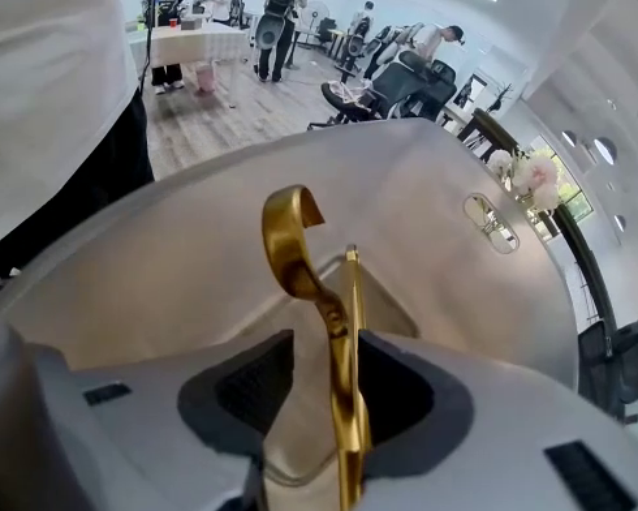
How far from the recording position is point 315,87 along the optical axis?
7.843 feet

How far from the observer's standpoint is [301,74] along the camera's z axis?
97.70 inches

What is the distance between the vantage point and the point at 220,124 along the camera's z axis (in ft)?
4.914

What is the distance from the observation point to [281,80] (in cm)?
221.9

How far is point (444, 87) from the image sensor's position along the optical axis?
1.350 meters

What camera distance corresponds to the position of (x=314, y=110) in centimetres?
205.5

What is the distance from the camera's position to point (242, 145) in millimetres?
1462

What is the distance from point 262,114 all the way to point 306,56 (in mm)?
3148

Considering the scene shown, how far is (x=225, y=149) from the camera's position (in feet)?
4.573

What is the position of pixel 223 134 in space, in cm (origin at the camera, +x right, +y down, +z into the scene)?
(-85.5, -104.1, 144.9)

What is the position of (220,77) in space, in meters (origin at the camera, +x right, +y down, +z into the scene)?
(-1.344, -2.321, 1.858)

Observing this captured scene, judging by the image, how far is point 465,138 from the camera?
636 mm

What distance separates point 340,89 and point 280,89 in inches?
49.80

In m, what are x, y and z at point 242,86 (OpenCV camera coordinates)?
(-0.989, -2.096, 1.881)

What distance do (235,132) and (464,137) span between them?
1.750 metres
